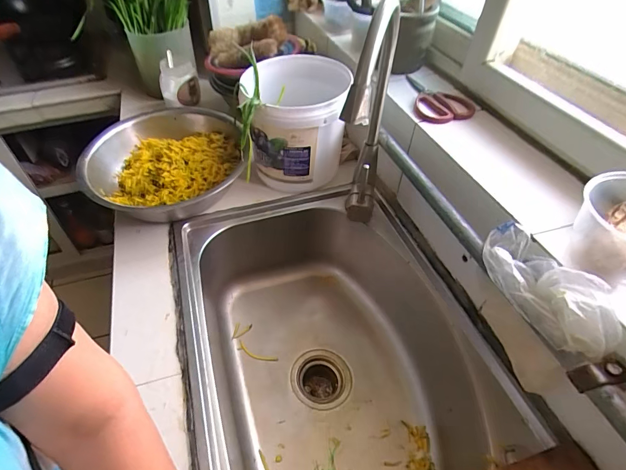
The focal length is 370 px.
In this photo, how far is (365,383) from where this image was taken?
0.680 metres

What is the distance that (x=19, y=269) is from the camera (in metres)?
0.190

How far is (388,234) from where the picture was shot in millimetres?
685

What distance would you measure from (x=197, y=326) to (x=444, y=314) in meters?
0.375

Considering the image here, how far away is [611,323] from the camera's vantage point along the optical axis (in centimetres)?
35.3

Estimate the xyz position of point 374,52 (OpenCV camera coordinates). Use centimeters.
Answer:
(6.1, -18.3, 37.7)

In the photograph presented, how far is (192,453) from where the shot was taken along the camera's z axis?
0.422m

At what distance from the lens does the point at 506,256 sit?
42.0cm

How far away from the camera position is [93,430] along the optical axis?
10.02 inches

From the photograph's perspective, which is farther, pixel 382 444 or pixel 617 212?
pixel 382 444

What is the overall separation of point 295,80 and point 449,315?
20.04 inches

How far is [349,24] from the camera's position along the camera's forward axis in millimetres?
795

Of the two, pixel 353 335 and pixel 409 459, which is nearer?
pixel 409 459

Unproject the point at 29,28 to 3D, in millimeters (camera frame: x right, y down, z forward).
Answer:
(-883, -642, 1064)

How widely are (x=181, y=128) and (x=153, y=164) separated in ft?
0.539

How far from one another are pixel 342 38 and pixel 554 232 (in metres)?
0.634

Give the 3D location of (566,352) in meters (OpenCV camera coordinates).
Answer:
(0.237, 0.111, 0.372)

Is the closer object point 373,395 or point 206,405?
point 206,405

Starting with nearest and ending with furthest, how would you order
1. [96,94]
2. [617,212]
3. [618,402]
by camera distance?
[618,402]
[617,212]
[96,94]

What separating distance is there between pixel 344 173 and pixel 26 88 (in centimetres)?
103.1

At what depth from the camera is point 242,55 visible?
0.750 meters

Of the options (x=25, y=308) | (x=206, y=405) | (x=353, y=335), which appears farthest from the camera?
(x=353, y=335)

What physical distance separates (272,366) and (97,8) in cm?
114.9
